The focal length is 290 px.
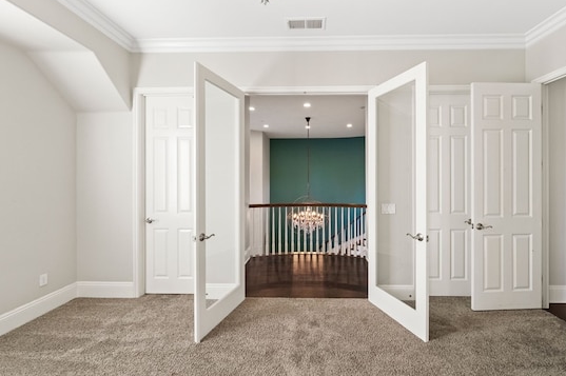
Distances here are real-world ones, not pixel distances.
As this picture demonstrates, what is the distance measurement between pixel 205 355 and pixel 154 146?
236 cm

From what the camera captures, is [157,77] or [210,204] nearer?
[210,204]

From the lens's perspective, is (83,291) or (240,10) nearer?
(240,10)

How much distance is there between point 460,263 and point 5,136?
15.6 ft

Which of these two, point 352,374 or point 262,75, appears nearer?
point 352,374

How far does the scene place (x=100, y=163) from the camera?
140 inches

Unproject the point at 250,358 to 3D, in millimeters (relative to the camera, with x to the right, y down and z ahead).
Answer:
(-237, 1295, 2292)

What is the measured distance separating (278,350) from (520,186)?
9.49 feet

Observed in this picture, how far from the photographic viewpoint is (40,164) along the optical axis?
10.3ft

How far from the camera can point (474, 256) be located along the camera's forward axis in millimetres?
2929

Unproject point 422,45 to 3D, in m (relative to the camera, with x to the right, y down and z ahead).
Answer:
(1.59, -1.62, 3.16)

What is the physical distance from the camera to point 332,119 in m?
6.77

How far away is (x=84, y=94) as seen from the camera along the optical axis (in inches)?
131

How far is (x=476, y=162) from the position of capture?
291cm

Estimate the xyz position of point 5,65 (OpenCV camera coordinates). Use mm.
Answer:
(-2456, -1098, 2763)

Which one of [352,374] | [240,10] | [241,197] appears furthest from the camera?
[241,197]

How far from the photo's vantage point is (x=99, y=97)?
3368 millimetres

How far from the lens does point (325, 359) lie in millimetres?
2230

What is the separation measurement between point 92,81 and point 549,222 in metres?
5.21

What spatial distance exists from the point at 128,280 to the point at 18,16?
8.87 feet

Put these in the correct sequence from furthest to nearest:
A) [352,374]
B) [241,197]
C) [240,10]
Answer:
[241,197] → [240,10] → [352,374]

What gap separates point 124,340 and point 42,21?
2704 millimetres

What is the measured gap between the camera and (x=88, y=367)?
2.30 m
